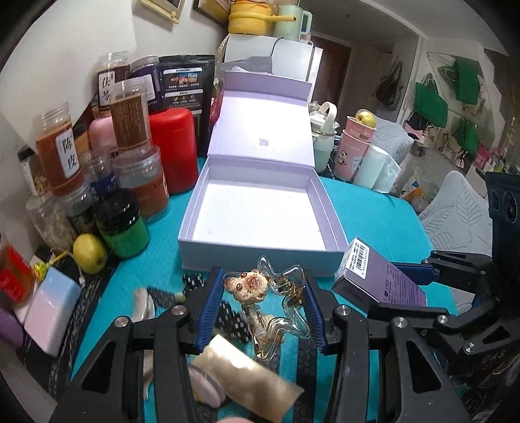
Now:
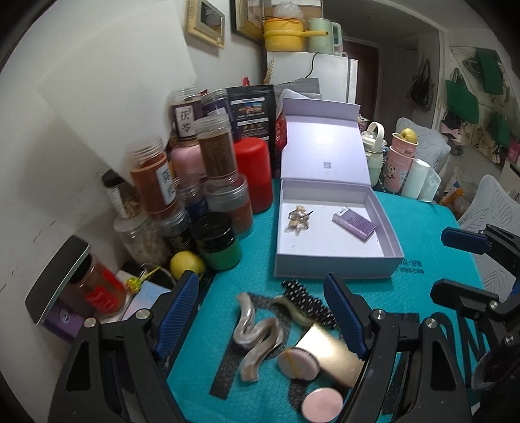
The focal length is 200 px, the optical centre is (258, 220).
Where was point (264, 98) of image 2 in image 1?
[201, 69]
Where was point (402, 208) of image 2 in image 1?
[352, 198]
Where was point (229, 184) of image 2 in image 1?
[140, 156]
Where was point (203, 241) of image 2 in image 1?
[102, 221]
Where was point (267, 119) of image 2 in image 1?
[202, 91]
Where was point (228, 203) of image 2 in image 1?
[135, 177]
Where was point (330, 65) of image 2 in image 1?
[292, 51]
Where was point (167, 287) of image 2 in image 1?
[73, 275]
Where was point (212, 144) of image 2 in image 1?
[121, 108]
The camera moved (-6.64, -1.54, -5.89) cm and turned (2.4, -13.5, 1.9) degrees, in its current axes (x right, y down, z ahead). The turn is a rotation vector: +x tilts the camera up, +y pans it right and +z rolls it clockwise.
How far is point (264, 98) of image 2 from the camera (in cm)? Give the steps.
In image 1: (201, 69)
Lens distortion: too large to triangulate
Depth by eye ≈ 42.5 cm
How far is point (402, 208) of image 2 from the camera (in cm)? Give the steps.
In image 1: (352, 198)
Lens distortion: too large to triangulate
Depth by eye ≈ 44.0 cm
